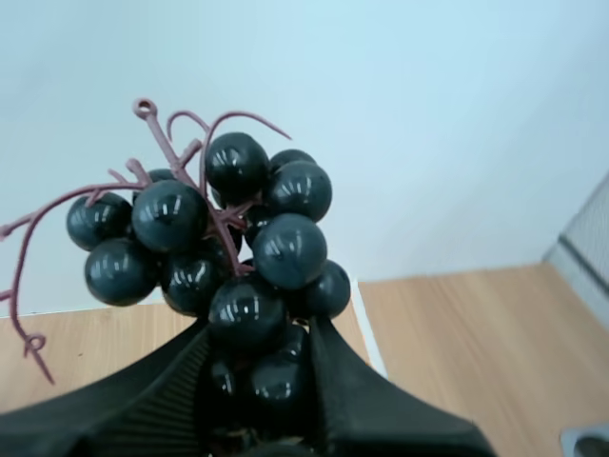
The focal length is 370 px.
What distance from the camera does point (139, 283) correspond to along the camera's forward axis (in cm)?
10.7

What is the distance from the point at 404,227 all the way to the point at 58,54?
1.048 feet

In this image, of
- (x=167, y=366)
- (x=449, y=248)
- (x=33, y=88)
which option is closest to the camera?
(x=167, y=366)

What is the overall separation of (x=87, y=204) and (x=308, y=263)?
69 millimetres

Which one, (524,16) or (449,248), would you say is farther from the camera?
(449,248)

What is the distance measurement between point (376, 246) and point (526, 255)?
8.36 inches

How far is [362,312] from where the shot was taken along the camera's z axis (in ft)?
1.358

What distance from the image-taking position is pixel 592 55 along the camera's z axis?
282 millimetres

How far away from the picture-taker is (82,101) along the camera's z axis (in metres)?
0.242

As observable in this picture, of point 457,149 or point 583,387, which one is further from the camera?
point 583,387

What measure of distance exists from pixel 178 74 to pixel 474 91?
0.723 ft

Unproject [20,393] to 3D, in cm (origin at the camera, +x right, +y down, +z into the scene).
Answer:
(-26.5, 14.9, 33.8)

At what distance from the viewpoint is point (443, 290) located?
1.439ft

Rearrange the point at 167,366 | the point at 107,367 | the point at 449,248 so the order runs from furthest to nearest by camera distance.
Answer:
the point at 449,248 > the point at 107,367 > the point at 167,366

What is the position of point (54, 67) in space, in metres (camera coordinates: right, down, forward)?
(-0.155, -0.102, 0.225)

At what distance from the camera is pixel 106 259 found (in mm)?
103

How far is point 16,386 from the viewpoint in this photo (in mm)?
343

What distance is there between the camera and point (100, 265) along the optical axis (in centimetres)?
10.3

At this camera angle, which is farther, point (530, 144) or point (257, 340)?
point (530, 144)

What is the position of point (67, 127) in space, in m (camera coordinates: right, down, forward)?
(-0.166, -0.073, 0.253)

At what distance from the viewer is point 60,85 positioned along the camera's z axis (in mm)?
233

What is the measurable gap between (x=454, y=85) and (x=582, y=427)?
32.7 cm

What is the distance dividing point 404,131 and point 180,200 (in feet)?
0.791
